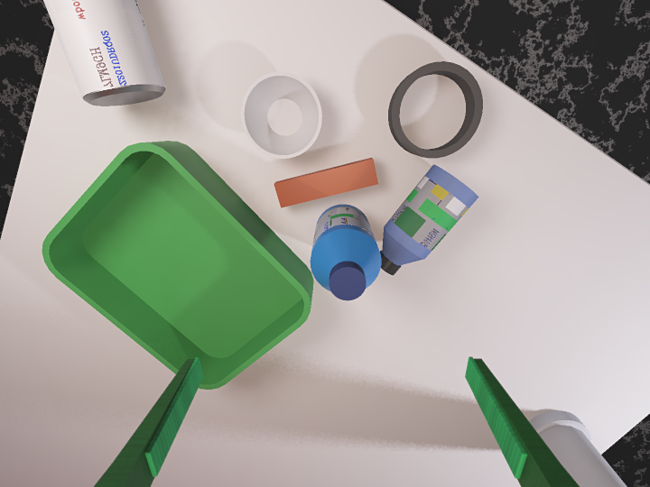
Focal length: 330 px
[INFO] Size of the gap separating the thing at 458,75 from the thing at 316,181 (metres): 0.03 meters
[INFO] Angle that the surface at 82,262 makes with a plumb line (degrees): 0 degrees
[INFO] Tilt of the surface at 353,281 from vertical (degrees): 90 degrees
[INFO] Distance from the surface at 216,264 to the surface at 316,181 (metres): 0.17 meters
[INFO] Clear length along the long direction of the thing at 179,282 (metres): 0.25 meters
